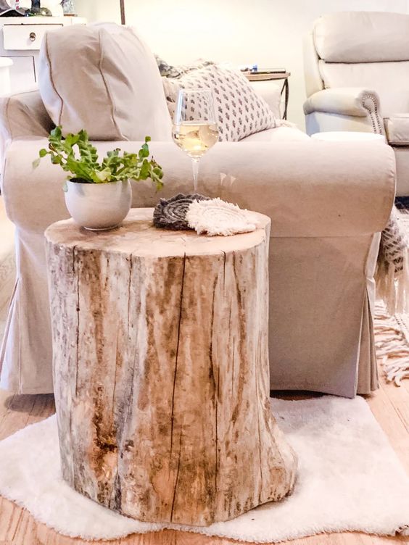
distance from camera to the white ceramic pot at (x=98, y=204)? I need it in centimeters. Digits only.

181.9

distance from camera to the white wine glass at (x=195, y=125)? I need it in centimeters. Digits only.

184.1

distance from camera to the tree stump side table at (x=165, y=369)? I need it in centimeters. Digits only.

174.0

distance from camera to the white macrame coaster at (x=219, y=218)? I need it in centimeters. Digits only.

183.6

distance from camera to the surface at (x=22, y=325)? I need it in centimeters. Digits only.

216.9

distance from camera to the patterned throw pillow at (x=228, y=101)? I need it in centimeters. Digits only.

305.8

